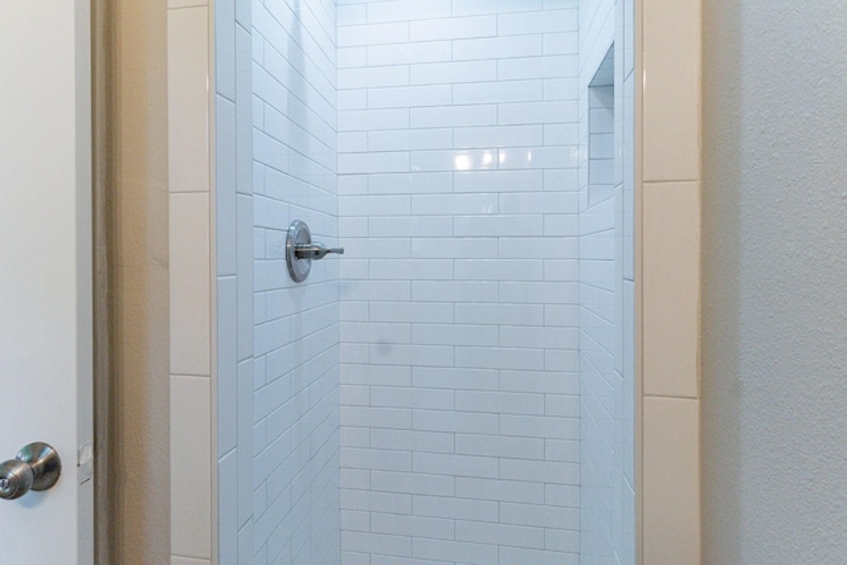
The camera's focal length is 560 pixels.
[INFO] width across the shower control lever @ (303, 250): 0.17 meters.
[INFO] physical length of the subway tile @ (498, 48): 0.31 meters.
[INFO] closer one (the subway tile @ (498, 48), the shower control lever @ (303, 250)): The shower control lever.
